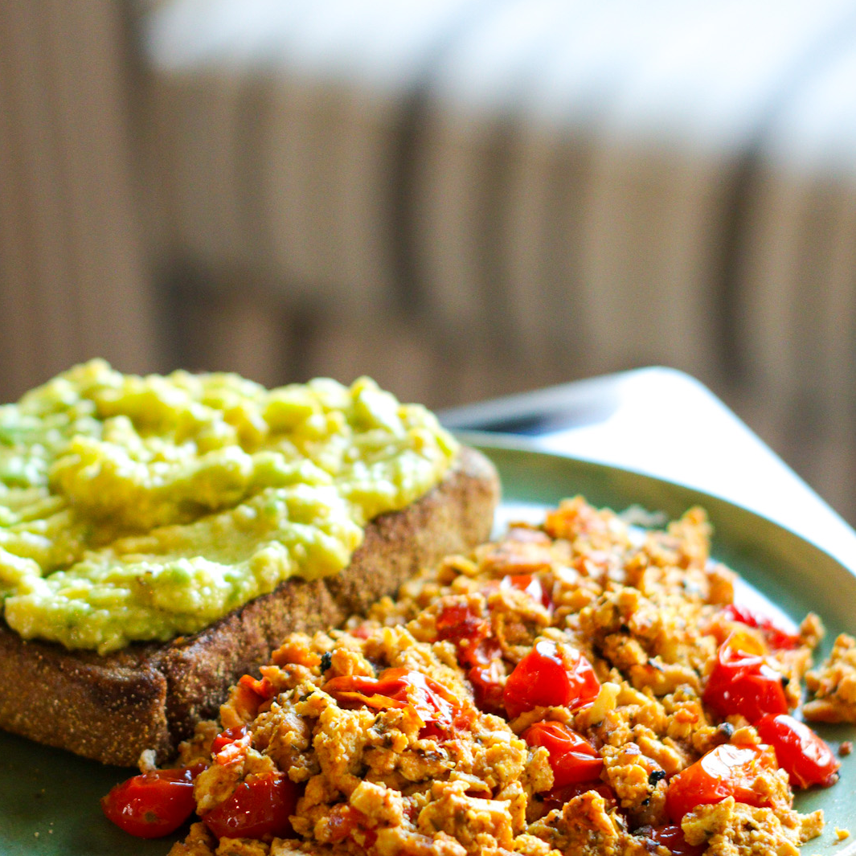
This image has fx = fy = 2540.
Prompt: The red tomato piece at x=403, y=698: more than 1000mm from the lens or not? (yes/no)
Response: No.

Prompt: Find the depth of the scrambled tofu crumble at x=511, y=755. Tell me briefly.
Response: The scrambled tofu crumble at x=511, y=755 sits 456mm from the camera.

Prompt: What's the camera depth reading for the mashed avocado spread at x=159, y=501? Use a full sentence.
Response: Looking through the camera, the mashed avocado spread at x=159, y=501 is about 520mm away.

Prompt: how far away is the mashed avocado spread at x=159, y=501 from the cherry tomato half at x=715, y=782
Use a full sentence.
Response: In the real scene, the cherry tomato half at x=715, y=782 and the mashed avocado spread at x=159, y=501 are separated by 132mm, point to point.

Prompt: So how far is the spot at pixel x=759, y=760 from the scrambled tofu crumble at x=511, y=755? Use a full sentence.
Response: The distance from the spot at pixel x=759, y=760 to the scrambled tofu crumble at x=511, y=755 is 46mm.

